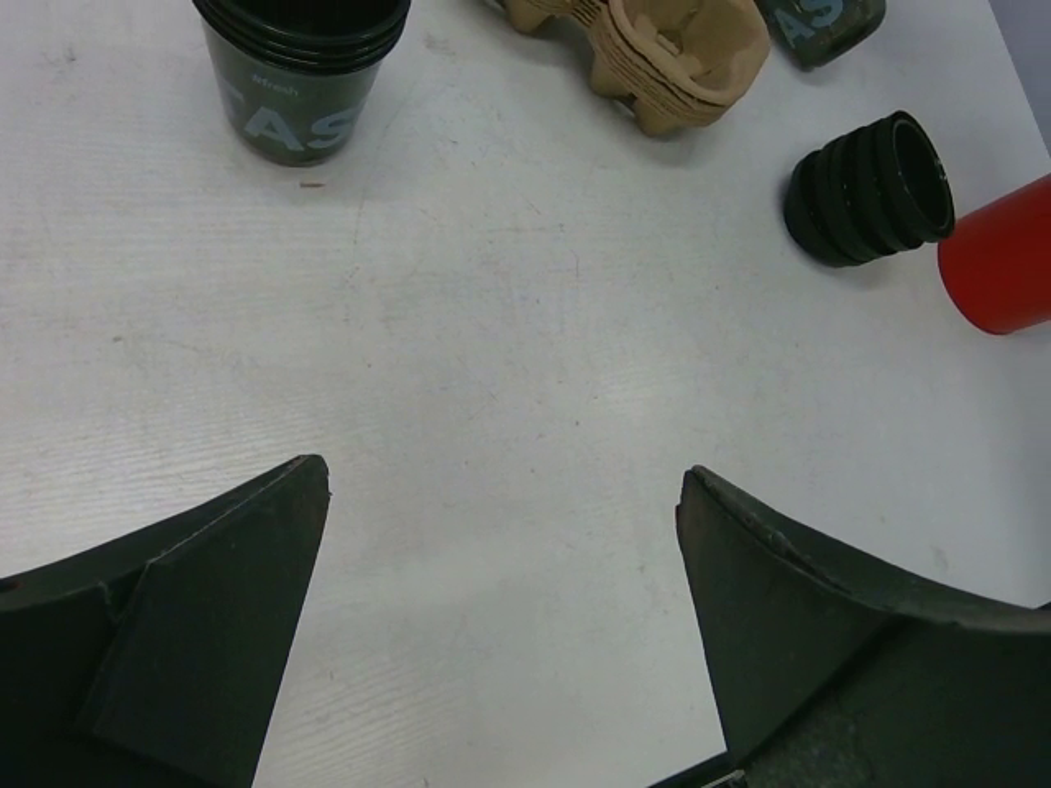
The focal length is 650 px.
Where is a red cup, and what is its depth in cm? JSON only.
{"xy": [994, 263], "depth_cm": 49.1}
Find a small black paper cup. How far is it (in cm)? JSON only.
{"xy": [298, 64], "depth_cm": 25.1}
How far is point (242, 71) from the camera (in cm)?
26.2
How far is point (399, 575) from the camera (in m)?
0.312
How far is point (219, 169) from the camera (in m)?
0.326
